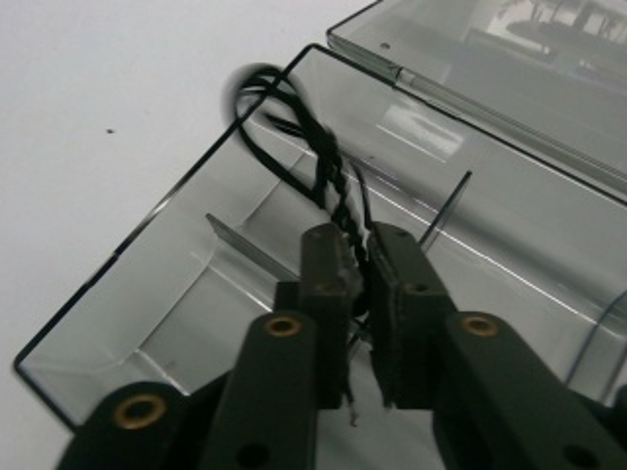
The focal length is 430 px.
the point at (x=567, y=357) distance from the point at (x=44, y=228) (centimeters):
19.3
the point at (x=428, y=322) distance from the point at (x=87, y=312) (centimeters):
8.8
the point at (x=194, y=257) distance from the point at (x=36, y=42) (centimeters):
15.2
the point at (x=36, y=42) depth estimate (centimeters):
20.6
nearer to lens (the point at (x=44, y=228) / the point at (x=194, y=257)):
point at (x=194, y=257)
